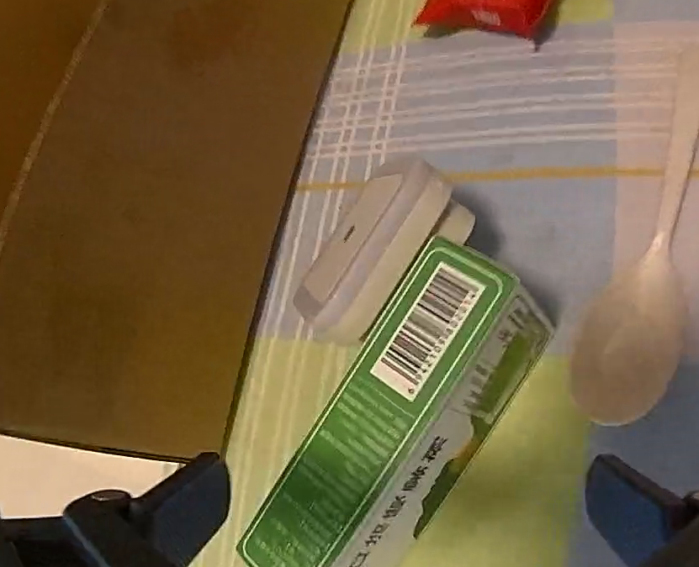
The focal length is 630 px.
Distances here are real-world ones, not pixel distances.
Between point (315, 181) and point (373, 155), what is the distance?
29mm

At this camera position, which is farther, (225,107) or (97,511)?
(225,107)

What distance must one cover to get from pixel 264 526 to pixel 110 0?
0.170 m

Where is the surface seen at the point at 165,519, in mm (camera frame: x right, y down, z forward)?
(-36, 44, 110)

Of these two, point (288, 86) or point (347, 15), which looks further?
point (347, 15)

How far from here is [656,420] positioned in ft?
0.593

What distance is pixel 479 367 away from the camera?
0.556 ft

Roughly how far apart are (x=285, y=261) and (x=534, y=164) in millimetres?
114

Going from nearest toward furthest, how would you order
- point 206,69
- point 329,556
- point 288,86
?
point 329,556 → point 206,69 → point 288,86

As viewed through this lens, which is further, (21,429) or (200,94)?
(200,94)

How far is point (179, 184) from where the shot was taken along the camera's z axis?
22.0 cm

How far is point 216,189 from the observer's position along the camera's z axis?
23.9 cm

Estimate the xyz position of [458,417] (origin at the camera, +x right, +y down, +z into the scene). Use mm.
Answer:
(31, 38, 175)

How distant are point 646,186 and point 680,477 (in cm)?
10.4

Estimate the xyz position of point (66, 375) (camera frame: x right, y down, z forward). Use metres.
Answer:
(-0.090, 0.028, 0.184)

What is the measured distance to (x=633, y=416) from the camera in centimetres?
16.5

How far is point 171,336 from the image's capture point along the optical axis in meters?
0.225

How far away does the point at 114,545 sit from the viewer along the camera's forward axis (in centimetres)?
8.1

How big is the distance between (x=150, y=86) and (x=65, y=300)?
0.077 metres

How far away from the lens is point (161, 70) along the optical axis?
0.204 metres

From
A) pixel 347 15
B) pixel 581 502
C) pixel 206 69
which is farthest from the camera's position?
pixel 347 15

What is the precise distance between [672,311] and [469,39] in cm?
15.5

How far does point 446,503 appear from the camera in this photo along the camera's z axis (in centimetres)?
20.6
